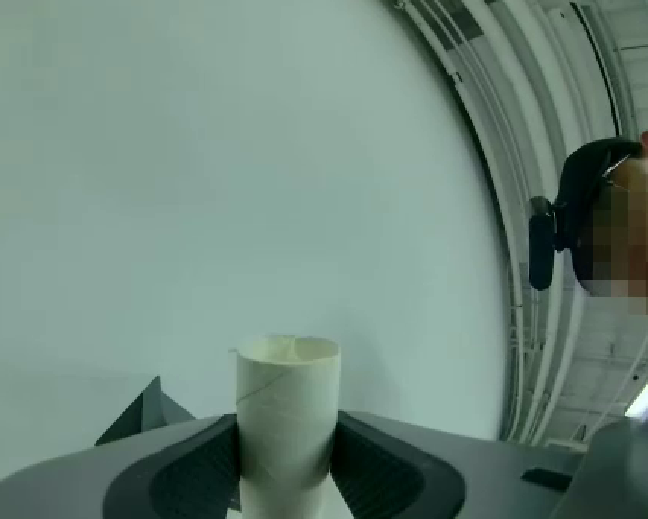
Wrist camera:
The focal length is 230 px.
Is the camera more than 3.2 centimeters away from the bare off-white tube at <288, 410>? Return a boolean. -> True
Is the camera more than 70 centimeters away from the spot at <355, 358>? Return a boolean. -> False
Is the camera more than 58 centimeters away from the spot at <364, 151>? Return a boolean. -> False
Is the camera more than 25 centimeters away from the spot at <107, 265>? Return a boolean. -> False
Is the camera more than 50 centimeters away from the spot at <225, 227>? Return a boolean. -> False
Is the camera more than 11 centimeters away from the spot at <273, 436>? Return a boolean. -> False
